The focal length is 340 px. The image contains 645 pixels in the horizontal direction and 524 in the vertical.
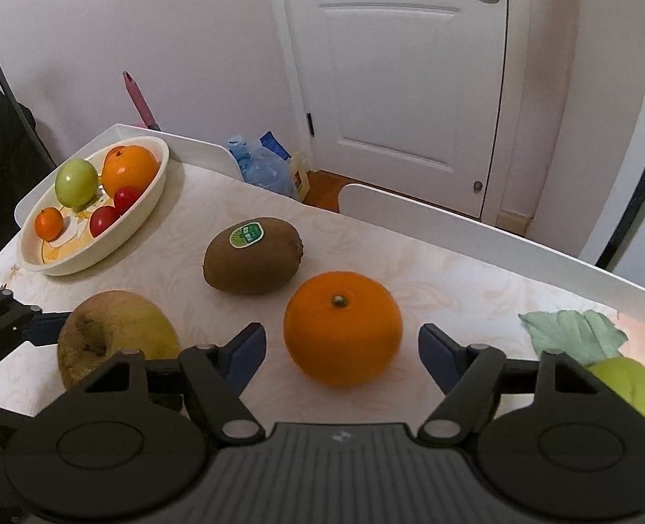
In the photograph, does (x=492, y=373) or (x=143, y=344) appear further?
(x=143, y=344)

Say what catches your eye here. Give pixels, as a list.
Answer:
- green apple [630,384]

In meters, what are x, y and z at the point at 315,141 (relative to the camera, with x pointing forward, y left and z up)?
(1.415, 0.032, 0.520)

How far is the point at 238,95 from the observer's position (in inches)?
42.36

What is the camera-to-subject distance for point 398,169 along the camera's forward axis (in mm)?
1269

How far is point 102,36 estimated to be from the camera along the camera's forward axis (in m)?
0.601

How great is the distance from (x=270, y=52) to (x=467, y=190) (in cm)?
89.0

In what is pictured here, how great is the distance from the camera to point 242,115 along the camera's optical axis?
3.720 ft

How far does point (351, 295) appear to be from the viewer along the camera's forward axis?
152 millimetres

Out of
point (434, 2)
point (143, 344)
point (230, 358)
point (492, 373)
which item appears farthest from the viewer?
point (434, 2)

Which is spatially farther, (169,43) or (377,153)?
(377,153)

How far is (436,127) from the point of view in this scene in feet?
3.398

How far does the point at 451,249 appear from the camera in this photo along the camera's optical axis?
199mm

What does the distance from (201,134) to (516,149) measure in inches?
39.96

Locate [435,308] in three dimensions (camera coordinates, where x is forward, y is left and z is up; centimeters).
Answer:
(18.6, -6.4, -2.6)

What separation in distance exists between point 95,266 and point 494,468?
316mm

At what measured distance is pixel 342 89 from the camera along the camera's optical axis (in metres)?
1.138

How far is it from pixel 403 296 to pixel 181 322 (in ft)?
0.459
